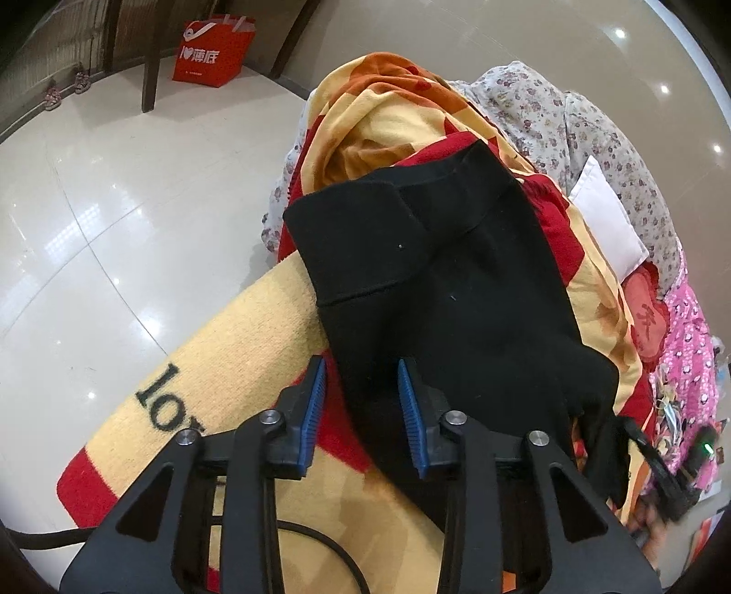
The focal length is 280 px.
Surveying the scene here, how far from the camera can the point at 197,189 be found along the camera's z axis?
704 millimetres

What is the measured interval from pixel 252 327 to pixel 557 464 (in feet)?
0.419

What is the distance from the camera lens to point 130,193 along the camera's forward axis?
1.921 feet

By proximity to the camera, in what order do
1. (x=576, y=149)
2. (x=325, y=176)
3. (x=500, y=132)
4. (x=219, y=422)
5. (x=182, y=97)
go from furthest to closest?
(x=182, y=97) > (x=576, y=149) > (x=500, y=132) > (x=325, y=176) > (x=219, y=422)

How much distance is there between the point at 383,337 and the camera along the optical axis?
128 millimetres

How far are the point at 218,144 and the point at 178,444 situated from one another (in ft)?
3.510

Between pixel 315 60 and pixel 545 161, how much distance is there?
4.090ft

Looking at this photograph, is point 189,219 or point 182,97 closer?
point 189,219

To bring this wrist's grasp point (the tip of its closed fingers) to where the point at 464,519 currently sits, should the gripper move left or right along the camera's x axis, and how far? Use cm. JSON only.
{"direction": "right", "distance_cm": 2.2}

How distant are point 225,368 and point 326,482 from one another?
0.068 meters

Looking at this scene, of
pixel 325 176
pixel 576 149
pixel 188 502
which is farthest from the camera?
pixel 576 149

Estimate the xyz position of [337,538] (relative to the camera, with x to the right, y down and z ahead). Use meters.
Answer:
(-0.011, 0.112, 0.096)

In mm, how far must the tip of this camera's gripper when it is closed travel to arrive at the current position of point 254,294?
64

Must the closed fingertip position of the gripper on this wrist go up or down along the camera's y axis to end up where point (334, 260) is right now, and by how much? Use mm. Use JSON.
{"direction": "up", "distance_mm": 52}

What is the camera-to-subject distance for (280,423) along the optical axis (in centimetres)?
7.5

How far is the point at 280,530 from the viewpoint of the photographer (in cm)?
8.8

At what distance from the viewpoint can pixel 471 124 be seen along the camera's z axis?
1.366ft

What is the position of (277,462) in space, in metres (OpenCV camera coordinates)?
(-0.023, 0.045, 0.066)

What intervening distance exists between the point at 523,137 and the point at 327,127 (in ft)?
2.275

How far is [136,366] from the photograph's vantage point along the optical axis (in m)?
0.457

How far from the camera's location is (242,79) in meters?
1.052

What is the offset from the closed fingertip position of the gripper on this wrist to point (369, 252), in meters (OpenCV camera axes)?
(0.004, -0.057, 0.001)

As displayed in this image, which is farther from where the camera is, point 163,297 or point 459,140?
point 163,297

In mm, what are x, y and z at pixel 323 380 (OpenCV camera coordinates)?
(-15, 33, 108)

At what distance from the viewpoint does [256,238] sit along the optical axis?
73.8cm

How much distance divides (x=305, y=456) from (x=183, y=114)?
4.232 feet

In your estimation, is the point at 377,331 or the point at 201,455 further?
the point at 377,331
